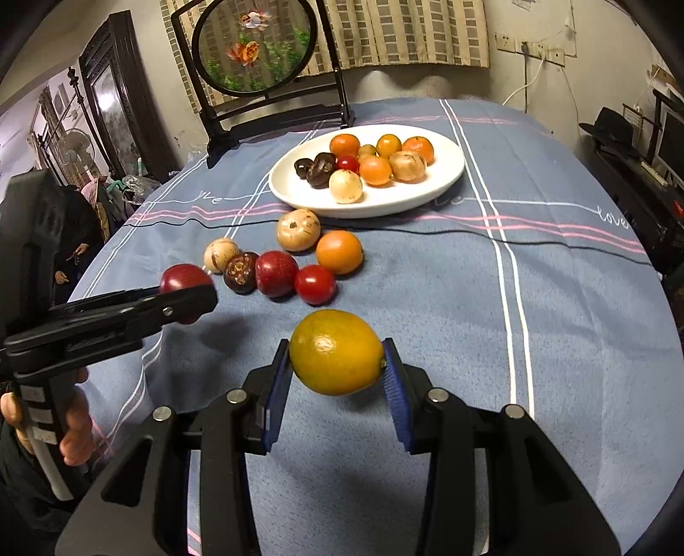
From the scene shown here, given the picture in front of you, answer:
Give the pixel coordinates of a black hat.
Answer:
(609, 126)

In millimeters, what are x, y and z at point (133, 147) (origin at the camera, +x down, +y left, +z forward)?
(-852, 1325, 1140)

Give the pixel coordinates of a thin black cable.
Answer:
(534, 243)

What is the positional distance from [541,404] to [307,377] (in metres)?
0.147

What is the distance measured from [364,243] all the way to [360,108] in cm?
52.7

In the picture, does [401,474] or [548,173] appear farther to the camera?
[548,173]

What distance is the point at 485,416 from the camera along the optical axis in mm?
67

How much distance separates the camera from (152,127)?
112.0 cm

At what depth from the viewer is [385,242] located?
0.796ft

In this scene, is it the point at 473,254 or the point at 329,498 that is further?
the point at 473,254

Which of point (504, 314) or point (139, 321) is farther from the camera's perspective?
point (504, 314)

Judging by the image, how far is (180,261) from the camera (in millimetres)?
285

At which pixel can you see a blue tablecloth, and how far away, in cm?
[555,299], 15.7 cm

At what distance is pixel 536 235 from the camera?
7.80 inches

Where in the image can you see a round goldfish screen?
(252, 46)

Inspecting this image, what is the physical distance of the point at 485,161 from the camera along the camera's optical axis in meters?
0.298

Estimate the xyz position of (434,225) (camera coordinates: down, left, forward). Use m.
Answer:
(-0.052, -0.092, 0.237)

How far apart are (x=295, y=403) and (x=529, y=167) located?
1.304 feet

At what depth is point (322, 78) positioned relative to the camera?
87.7cm

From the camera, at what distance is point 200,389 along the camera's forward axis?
0.175 metres

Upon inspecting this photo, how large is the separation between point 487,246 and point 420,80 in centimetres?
105.4
